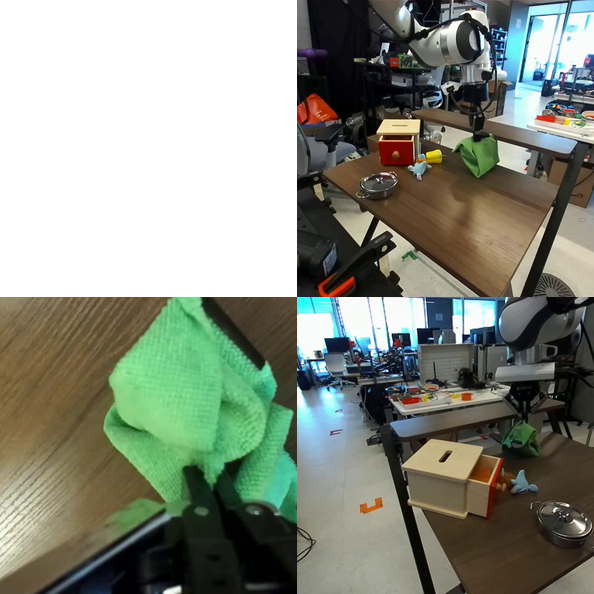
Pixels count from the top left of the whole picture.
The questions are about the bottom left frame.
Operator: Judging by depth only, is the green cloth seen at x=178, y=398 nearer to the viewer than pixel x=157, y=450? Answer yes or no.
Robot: yes
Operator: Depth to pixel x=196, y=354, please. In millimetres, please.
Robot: 151 mm
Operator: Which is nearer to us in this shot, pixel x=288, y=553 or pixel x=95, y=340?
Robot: pixel x=288, y=553
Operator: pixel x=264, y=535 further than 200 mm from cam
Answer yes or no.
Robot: no
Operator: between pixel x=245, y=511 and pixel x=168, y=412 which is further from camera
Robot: pixel x=168, y=412
